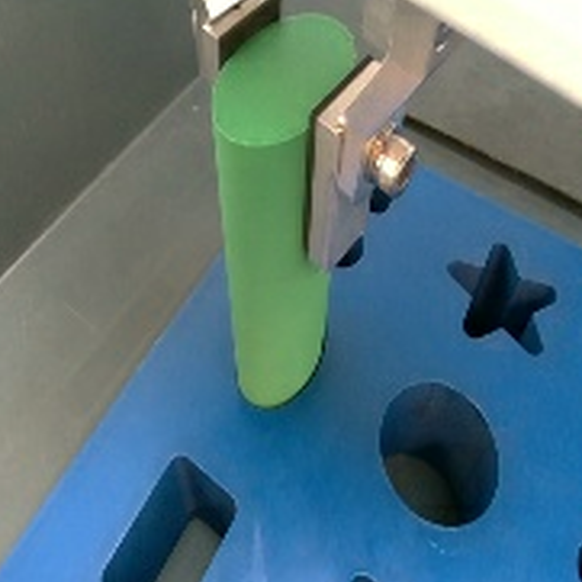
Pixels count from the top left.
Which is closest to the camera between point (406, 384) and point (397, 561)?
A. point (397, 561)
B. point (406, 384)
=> A
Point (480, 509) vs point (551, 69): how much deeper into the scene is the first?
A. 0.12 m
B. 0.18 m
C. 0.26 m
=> A
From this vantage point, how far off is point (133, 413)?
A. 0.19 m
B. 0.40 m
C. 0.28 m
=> A
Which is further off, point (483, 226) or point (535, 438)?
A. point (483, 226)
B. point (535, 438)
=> A
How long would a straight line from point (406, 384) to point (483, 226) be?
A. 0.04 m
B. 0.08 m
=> B
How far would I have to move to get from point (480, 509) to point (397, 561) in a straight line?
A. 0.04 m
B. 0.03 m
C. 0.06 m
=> A
